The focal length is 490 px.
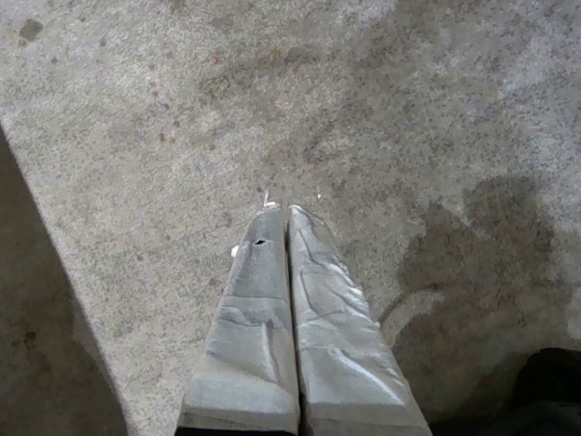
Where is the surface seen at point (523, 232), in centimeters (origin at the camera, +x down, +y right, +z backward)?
(1.7, 24.3, -54.2)

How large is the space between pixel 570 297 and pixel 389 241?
0.680 feet

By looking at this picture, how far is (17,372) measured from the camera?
0.513 m

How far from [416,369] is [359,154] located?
0.245 metres

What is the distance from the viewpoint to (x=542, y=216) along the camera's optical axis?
542mm

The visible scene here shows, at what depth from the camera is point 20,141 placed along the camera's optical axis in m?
0.489

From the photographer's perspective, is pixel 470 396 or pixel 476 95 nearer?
pixel 476 95

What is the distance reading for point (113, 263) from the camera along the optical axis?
1.673 feet

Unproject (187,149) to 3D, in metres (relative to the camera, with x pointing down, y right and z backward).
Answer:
(-0.071, -0.108, -0.505)

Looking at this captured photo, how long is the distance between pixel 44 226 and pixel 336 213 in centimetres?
31.2

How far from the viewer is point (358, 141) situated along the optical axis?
1.701 feet

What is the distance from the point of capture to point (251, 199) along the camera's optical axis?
51.5cm

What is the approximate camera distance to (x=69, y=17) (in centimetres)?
48.2

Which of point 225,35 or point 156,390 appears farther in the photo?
point 156,390

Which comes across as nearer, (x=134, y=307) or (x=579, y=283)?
(x=134, y=307)

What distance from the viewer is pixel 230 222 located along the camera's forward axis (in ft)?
1.693

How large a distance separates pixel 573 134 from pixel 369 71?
21.8 centimetres

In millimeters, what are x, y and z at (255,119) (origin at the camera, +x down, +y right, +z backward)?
(-101, -38, -507)

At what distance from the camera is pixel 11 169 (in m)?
0.491

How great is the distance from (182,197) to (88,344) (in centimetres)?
19.6

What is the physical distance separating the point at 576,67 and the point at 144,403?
0.575 metres
